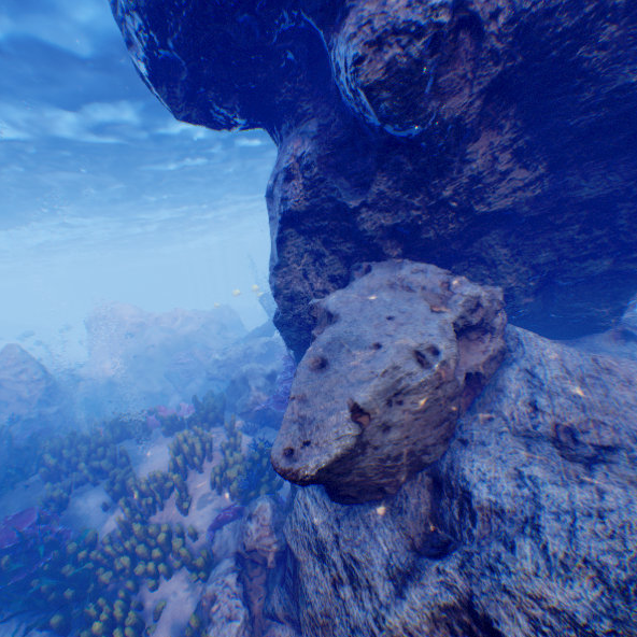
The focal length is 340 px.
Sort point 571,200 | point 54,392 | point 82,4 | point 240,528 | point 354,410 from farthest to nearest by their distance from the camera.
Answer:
point 54,392, point 82,4, point 240,528, point 571,200, point 354,410

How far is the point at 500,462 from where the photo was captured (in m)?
3.58

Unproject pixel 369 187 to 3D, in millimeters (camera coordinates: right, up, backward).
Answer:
(689, 1776, -4765)

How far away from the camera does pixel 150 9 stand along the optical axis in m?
4.03

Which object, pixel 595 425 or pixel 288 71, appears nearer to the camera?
pixel 595 425

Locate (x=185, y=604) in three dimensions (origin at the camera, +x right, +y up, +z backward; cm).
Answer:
(-225, -482, -563)

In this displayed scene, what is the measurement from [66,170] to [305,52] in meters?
18.6

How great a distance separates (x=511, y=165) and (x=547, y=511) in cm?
399

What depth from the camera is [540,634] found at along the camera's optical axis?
2.56 metres

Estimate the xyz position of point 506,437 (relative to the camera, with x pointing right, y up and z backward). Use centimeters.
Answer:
(208, -132, -385)

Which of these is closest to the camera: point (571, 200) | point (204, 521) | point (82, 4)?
point (571, 200)

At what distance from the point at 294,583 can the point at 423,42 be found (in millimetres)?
5954

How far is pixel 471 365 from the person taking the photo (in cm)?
474

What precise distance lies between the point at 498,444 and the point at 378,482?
1.39m

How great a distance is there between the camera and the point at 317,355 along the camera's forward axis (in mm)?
3955

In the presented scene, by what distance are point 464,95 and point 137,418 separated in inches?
460

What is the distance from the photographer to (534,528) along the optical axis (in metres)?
2.93

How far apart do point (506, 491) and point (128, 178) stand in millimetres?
23939

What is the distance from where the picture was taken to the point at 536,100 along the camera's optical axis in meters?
4.18

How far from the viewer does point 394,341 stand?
4.02 metres

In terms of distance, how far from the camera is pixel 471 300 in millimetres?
4572

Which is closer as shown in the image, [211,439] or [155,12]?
[155,12]

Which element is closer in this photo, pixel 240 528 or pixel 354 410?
pixel 354 410
